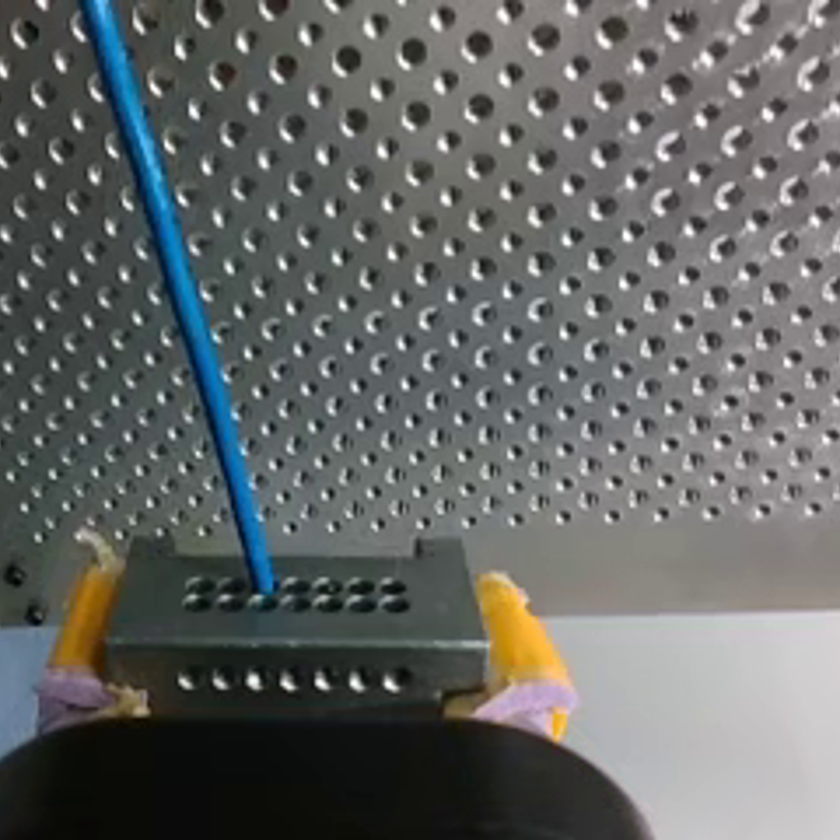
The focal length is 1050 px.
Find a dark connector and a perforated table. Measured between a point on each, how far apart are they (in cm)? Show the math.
Dark connector: pixel (292, 666), depth ≈ 11.2 cm
Perforated table: pixel (621, 264), depth ≈ 37.1 cm
Difference across the image ≈ 14.7 cm
Depth difference = 37.1 - 11.2 = 25.9 cm
Total distance = √(difference across the image² + depth difference²) = √(14.7² + 25.9²) = 29.8 cm
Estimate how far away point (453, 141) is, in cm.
35.0
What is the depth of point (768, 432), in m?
0.41
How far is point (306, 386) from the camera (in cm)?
42.5
